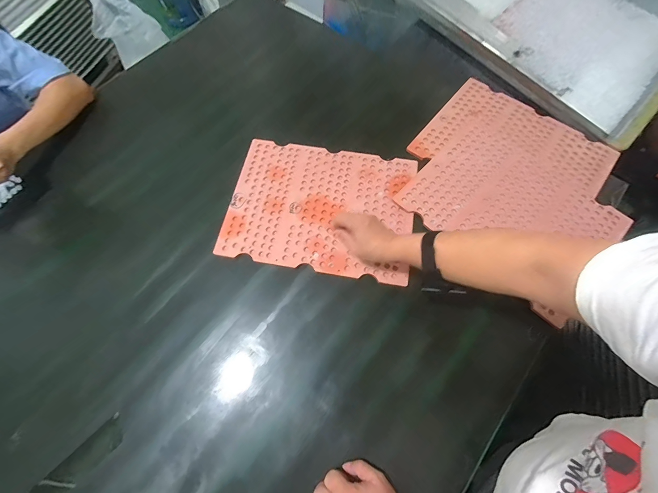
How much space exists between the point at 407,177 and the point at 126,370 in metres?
0.640

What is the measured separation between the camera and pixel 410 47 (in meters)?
0.861

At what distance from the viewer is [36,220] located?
0.639 meters

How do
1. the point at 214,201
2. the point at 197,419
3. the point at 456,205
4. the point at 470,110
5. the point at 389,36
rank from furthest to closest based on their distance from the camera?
1. the point at 389,36
2. the point at 214,201
3. the point at 470,110
4. the point at 456,205
5. the point at 197,419

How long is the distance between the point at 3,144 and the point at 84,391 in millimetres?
487

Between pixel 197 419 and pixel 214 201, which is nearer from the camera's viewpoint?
pixel 197 419

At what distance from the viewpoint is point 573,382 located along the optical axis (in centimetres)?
49.5

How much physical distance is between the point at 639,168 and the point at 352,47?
113.5 cm

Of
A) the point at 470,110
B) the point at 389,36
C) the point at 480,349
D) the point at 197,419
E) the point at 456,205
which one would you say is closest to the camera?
the point at 197,419

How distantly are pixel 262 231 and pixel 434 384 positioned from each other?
422 millimetres

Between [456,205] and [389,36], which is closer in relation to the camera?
[456,205]

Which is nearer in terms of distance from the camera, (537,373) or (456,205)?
(537,373)

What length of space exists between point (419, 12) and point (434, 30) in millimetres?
57

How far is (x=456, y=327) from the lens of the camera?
0.552 metres

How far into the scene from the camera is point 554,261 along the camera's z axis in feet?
1.086

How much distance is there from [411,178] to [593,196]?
356mm

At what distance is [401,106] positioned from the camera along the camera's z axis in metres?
0.993

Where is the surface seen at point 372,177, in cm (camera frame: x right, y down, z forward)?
(9.4, -14.9, 66.0)

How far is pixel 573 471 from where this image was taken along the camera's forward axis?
28.0cm

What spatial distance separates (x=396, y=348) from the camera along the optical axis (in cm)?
54.6

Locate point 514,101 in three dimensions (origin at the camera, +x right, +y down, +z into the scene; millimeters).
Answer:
(428, -335, 707)

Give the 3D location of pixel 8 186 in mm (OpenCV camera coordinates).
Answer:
(-686, -128, 656)

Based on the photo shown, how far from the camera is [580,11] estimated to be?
811 mm
